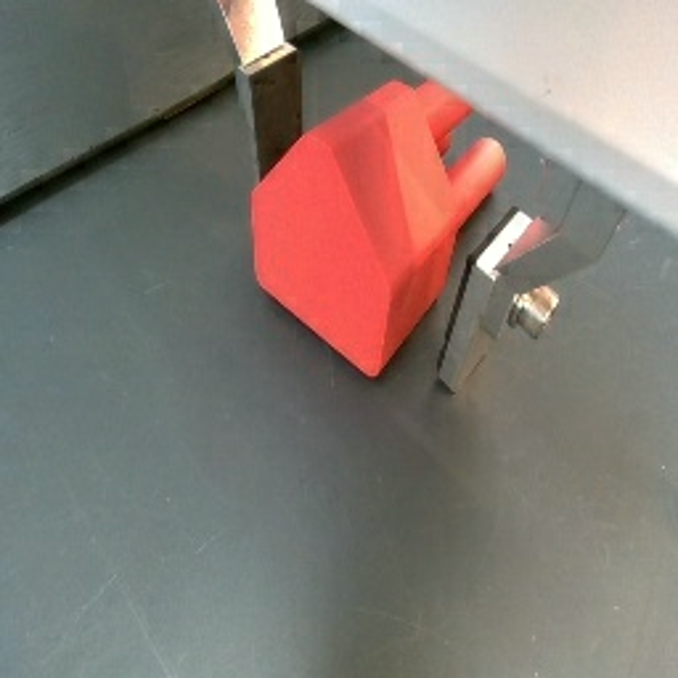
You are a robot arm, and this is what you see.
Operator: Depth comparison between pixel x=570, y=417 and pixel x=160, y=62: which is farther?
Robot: Pixel x=160, y=62.
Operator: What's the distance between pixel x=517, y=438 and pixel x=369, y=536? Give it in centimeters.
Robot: 5.0 cm.
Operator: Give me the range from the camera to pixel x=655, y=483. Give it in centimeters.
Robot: 11.3 cm.
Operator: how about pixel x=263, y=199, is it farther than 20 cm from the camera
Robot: No.
